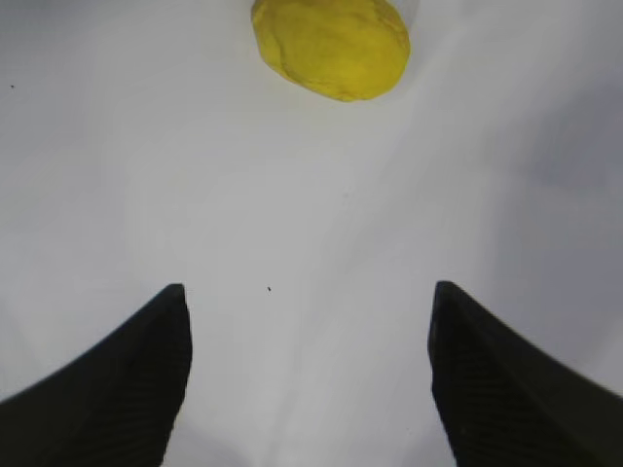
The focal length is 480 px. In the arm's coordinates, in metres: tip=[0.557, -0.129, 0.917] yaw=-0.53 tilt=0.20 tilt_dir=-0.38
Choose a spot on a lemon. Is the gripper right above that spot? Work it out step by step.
Lemon: at (330, 48)
Where the gripper would land: (251, 167)
Offset right in the picture ≈ 0.028 m
Offset up in the picture ≈ 0.058 m
Picture right, in the arm's axes = (cos(yaw), sin(yaw)) = (cos(-0.53), sin(-0.53)) = (0.863, -0.506)
Picture up, in the arm's axes = (-sin(yaw), cos(yaw)) = (0.506, 0.863)
Move = offset right × picture right + offset up × picture up = 0.028 × (0.863, -0.506) + 0.058 × (0.506, 0.863) = (0.054, 0.036) m
Target = tip + move = (0.557, -0.129) + (0.054, 0.036) = (0.611, -0.093) m
Distance to move = √(0.054² + 0.036²) = 0.065 m
Lined up (within 0.02 m)? 0.065 ≥ 0.02, so no
